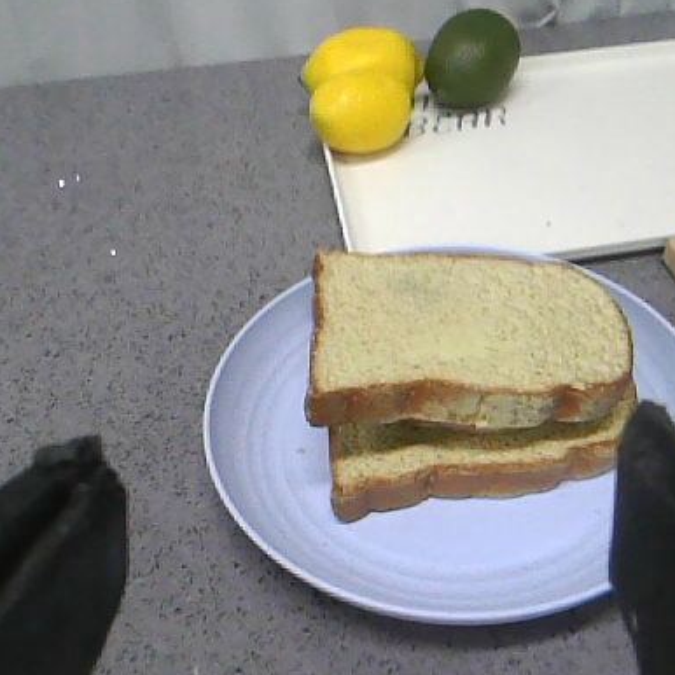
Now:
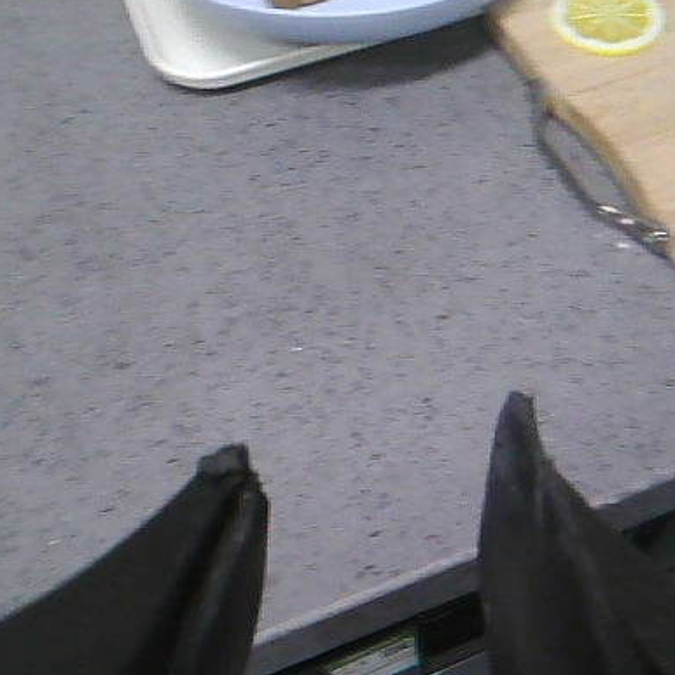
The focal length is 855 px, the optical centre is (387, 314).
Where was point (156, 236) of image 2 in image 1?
hidden
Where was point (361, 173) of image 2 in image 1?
hidden
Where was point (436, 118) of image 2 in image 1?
hidden
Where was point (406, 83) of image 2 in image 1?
hidden
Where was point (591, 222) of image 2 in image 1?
out of view
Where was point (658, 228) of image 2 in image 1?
out of view
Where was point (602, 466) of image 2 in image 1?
out of view
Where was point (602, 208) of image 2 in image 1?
out of view
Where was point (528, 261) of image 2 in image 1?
out of view
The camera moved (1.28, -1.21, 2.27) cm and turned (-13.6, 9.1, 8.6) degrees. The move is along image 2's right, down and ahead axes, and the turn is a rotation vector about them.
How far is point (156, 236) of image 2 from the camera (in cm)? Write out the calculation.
In image 1: hidden, so can't triangulate
Depth ≈ 40.0 cm
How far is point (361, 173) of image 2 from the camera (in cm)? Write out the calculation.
In image 1: hidden, so can't triangulate
Depth ≈ 41.6 cm
